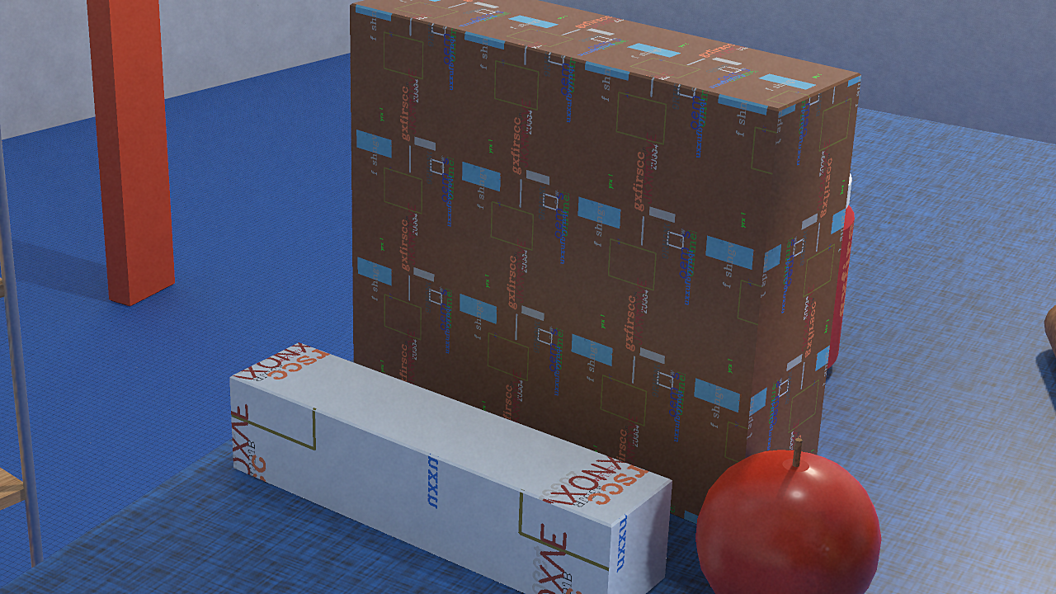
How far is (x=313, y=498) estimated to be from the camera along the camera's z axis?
67.6 centimetres

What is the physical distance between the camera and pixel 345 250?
3.305 m

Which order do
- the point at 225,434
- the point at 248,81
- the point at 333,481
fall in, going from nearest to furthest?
the point at 333,481 → the point at 225,434 → the point at 248,81

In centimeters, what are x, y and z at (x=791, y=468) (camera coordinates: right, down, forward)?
(9.2, 6.0, 59.4)

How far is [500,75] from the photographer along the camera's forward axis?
66.3cm

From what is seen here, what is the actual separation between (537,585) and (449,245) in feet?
0.524

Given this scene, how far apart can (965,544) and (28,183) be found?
318.0 centimetres

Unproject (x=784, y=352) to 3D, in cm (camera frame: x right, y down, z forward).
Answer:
(9.8, 2.1, 64.8)

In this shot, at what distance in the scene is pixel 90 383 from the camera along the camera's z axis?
2763 millimetres

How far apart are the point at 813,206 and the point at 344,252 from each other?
270.2cm

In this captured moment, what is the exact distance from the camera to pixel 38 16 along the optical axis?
380.0cm

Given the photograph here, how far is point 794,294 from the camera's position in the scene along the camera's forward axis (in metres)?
0.640

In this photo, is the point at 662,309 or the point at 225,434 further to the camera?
the point at 225,434

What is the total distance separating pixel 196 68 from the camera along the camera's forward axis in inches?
164.52

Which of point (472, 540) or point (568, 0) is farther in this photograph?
point (568, 0)

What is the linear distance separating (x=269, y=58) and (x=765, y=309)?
3.844 m

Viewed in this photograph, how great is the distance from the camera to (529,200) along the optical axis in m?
0.673

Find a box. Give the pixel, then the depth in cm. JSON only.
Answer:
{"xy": [450, 477], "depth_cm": 62.6}
